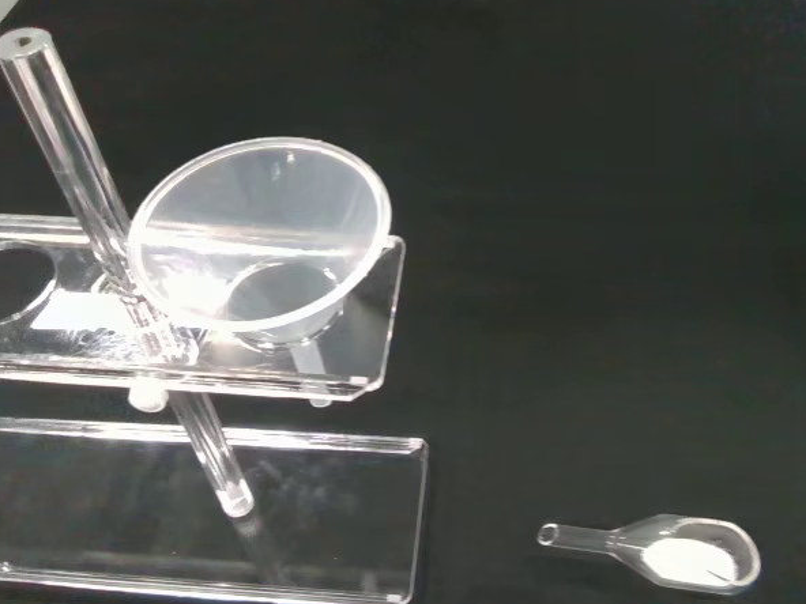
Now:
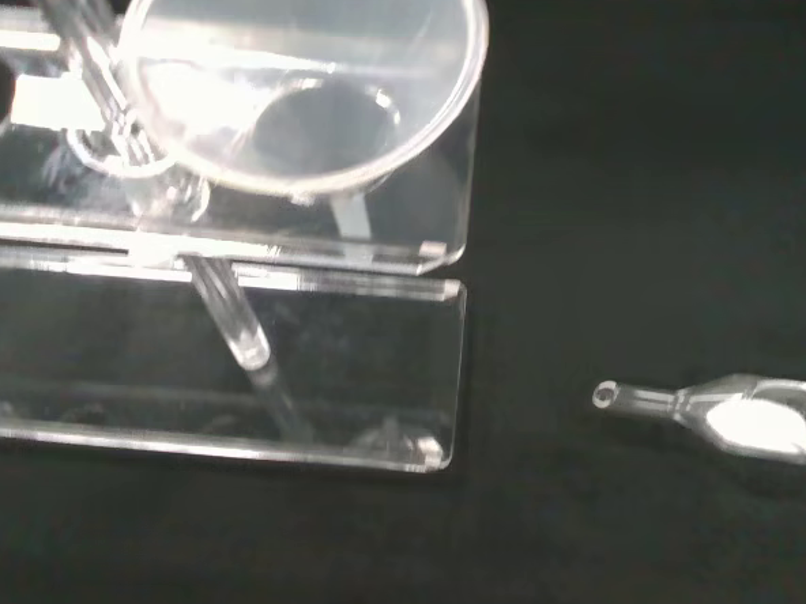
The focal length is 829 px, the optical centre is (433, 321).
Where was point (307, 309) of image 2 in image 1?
[287, 464]
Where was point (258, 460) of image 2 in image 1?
[238, 602]
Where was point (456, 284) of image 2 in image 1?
[419, 441]
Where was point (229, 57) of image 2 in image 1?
[213, 247]
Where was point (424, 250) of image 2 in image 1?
[353, 381]
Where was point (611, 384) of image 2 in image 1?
[553, 525]
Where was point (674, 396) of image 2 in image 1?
[608, 535]
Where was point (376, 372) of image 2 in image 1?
[347, 519]
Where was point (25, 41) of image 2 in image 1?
[64, 239]
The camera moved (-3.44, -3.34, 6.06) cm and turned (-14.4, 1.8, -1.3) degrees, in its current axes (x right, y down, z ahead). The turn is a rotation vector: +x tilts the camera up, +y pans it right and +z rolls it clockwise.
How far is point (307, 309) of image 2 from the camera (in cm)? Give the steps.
Same point in image 1: (287, 464)
Lens distortion: small
With the camera's turn undone = (287, 464) rotated by (14.4, -1.8, 1.3) degrees = (261, 251)
Shift in y = 251 − 309 = -58 px
Pixels from centre = 251 − 321 = -70 px
Depth = (focal length × move down − pixels from centre × move ahead) / shift = (829 × (-3.34) − (-70) × 6.06) / (-58) = (-2768.86 − (-424.2)) / (-58) = -2344.66 / (-58) = 40.4 cm
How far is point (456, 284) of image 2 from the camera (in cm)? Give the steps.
Same point in image 1: (419, 441)
Lens distortion: small
With the camera's turn undone = (419, 441) rotated by (14.4, -1.8, 1.3) degrees = (393, 231)
Shift in x = 393 − 456 = -63 px
Pixels from centre = 393 − 433 = -40 px
Depth = (focal length × move right − pixels from centre × move ahead) / shift = (829 × (-3.44) − (-40) × 6.06) / (-63) = (-2851.76 − (-242.4)) / (-63) = -2609.36 / (-63) = 41.4 cm
